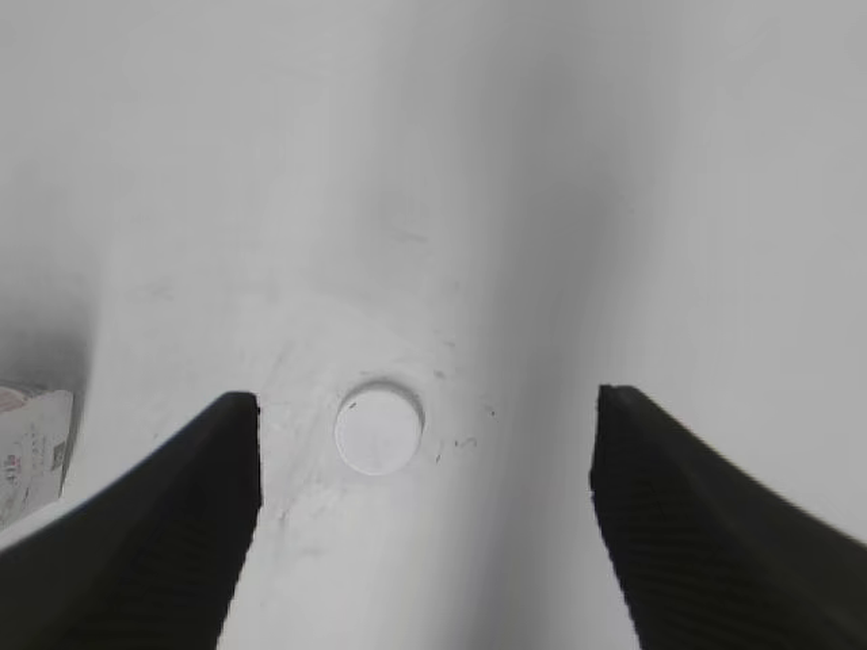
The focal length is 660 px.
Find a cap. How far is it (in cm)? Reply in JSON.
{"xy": [378, 427], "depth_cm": 30.3}
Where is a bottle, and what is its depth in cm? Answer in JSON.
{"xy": [31, 446], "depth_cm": 26.6}
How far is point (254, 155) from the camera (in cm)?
29.1
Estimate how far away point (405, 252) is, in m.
0.297
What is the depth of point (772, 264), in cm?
30.1
